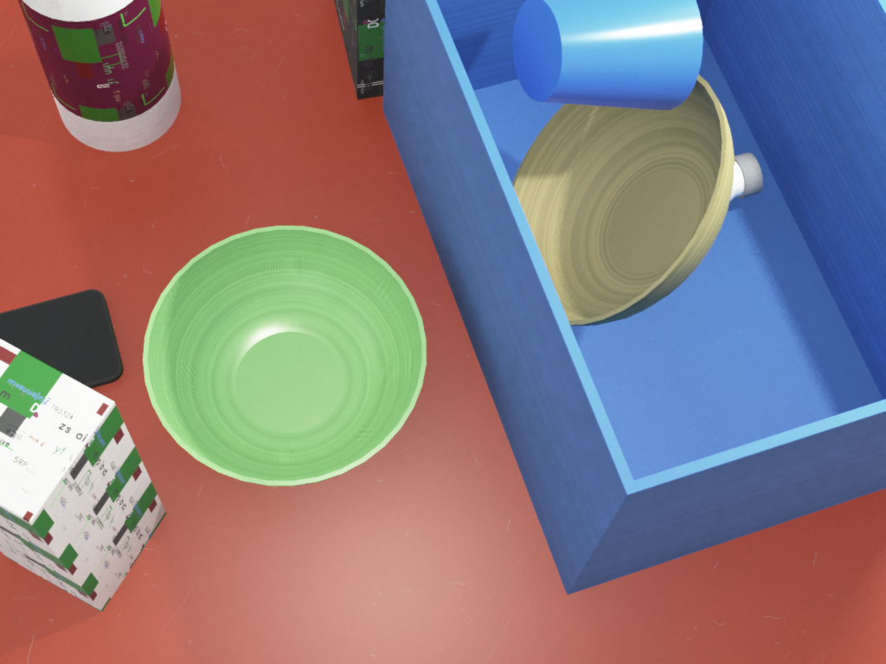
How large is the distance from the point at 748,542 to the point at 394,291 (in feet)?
0.931

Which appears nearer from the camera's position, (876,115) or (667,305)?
(876,115)

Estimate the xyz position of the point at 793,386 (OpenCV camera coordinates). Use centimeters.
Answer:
(24.0, 3.7, 94.7)

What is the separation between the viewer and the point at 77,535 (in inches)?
29.54

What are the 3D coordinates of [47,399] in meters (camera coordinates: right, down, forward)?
(-0.200, 0.034, 0.702)

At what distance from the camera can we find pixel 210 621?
2.838 ft

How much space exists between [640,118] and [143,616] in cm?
44.6

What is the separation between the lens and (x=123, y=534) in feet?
2.711

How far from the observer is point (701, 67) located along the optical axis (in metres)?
1.047

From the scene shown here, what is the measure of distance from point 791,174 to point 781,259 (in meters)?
0.061

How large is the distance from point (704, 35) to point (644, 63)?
28.7 centimetres

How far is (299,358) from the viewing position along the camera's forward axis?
0.935m

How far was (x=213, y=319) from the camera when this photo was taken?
0.927 meters

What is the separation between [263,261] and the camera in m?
0.930

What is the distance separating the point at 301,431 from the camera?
0.914 m

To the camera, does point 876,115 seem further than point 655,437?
No

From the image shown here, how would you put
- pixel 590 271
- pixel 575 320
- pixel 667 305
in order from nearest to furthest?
1. pixel 575 320
2. pixel 590 271
3. pixel 667 305
